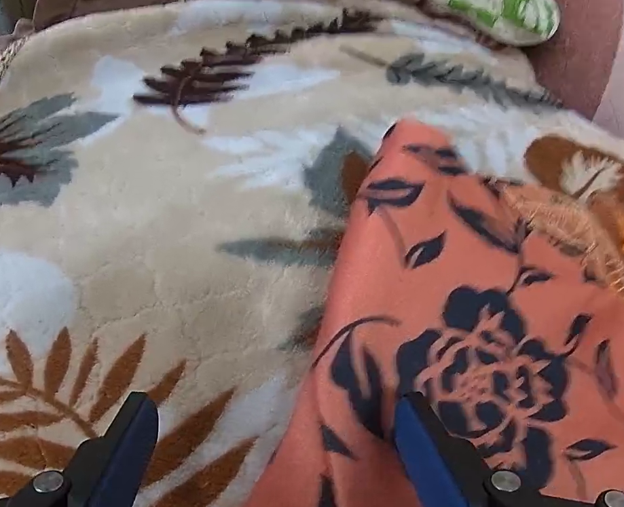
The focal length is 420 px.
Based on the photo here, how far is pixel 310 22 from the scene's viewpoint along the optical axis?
30.4 cm

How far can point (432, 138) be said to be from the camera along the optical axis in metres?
0.189

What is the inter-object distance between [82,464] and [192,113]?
0.219 meters

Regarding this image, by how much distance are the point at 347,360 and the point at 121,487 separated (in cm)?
7.7

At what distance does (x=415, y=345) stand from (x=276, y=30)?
27.2 cm

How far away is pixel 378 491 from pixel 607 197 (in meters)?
0.278

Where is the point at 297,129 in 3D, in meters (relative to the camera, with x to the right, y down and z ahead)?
(-0.007, -0.072, 0.238)

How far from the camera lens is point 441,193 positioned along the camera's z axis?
0.170m

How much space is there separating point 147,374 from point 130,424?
0.172 feet

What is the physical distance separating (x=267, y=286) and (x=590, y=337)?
142mm

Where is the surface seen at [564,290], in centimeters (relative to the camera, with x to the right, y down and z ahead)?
(11.1, 1.4, 15.9)

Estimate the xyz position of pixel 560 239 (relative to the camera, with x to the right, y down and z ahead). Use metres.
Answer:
(0.127, -0.009, 0.186)

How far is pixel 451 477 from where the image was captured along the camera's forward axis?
76mm

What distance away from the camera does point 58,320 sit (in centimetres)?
14.7

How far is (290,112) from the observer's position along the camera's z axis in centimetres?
24.8

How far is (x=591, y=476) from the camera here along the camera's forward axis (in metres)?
0.112

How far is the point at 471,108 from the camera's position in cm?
28.7

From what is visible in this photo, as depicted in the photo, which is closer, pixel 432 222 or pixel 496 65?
pixel 432 222

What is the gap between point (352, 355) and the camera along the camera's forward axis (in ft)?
0.419

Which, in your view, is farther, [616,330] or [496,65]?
[496,65]

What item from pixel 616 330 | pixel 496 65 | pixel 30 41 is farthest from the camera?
pixel 496 65

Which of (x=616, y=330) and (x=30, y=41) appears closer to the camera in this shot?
(x=616, y=330)

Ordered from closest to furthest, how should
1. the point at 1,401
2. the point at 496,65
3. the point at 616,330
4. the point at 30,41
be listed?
the point at 1,401, the point at 616,330, the point at 30,41, the point at 496,65
